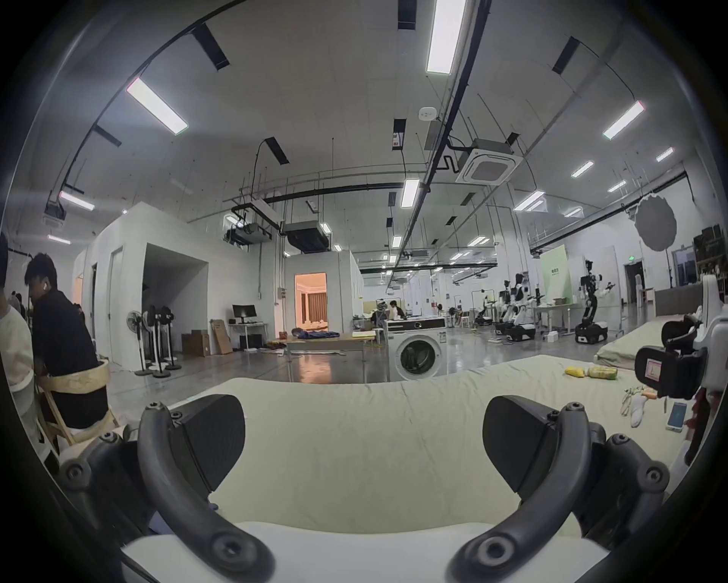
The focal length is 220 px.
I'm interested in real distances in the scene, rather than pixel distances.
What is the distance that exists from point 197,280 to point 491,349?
7.140 meters

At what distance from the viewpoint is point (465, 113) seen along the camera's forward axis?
3573 mm

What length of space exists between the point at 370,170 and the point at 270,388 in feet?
21.511

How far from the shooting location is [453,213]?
28.554 ft

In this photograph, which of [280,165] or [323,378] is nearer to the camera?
[323,378]

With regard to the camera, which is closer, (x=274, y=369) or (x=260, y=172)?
(x=274, y=369)

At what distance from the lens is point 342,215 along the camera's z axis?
8870mm

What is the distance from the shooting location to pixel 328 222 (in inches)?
361.22

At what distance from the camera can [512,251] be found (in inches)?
242.94

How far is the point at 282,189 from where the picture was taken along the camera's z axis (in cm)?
637.1

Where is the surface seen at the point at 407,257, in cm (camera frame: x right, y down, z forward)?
(176.4, -145.7, 878.4)

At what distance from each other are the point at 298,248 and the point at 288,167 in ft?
8.601

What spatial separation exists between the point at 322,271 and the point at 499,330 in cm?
582.5

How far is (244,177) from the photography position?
18.050 feet

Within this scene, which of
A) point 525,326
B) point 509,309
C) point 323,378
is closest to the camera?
point 323,378

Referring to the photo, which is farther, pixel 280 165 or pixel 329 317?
pixel 329 317

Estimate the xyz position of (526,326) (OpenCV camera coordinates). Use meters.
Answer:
(3.702, 0.783, 3.986)

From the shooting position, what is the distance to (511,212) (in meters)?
6.347

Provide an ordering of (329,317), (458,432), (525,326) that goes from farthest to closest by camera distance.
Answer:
(329,317), (525,326), (458,432)

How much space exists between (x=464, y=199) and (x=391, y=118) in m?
5.062

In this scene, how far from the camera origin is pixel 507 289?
5.214 metres

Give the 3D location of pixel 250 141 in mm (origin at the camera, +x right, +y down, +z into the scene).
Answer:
(-2946, -3874, 4140)

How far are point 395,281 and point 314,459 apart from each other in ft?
27.107
